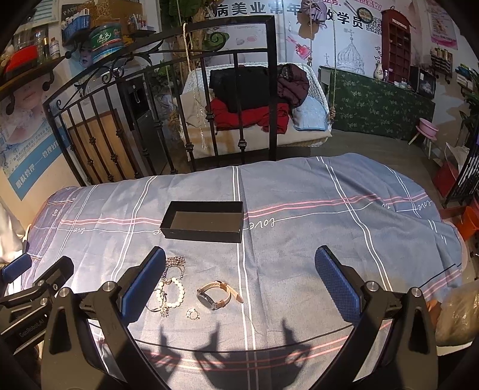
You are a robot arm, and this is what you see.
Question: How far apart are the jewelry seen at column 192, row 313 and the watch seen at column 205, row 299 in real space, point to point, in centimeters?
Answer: approximately 4.0 cm

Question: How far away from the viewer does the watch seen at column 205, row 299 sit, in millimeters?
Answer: approximately 308 mm

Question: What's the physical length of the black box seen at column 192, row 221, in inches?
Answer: approximately 8.2 in

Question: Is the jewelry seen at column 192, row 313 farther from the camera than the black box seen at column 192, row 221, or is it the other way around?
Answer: the black box

